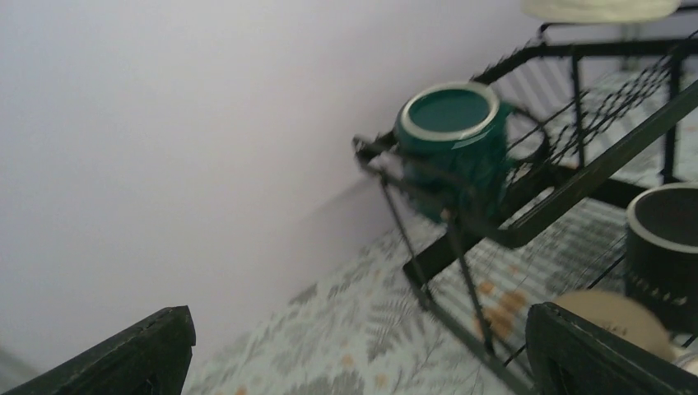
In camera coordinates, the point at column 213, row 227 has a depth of 507 mm.
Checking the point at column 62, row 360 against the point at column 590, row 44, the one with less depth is the point at column 590, row 44.
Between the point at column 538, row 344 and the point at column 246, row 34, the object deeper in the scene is the point at column 246, row 34.
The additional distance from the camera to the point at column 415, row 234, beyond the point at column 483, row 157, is 366 mm.
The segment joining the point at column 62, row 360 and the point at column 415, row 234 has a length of 545 mm.
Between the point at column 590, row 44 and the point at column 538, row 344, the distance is 400 mm.
